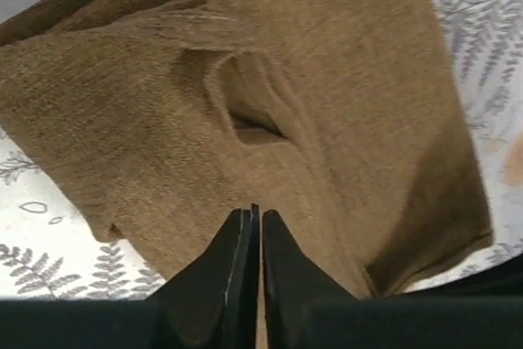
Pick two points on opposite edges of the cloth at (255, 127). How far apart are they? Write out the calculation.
Actual size ~ 15.6 cm
Edges: (93, 229), (433, 17)
Size in pixels = sqrt((433 - 93)**2 + (229 - 17)**2) = 401 px
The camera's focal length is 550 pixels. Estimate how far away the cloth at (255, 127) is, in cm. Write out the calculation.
Distance from the camera = focal length * actual size / size in pixels = 550 * 15.6 / 401 = 21.4 cm
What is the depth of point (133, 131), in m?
0.175
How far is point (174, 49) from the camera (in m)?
0.170
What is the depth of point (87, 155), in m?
0.171
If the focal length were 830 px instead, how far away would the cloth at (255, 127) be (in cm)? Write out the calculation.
Distance from the camera = focal length * actual size / size in pixels = 830 * 15.6 / 401 = 32.3 cm
